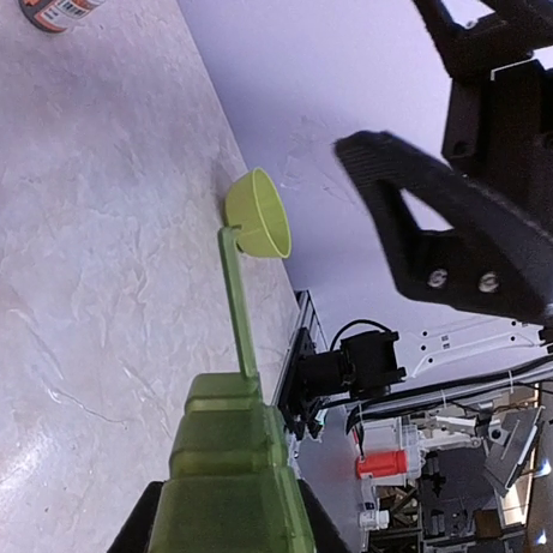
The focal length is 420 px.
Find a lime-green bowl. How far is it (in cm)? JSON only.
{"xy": [256, 210], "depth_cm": 44.6}
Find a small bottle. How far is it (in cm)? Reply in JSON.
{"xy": [53, 17], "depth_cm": 24.7}
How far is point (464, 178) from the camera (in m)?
0.105
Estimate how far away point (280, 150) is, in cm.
67.6
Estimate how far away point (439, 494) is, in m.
3.483
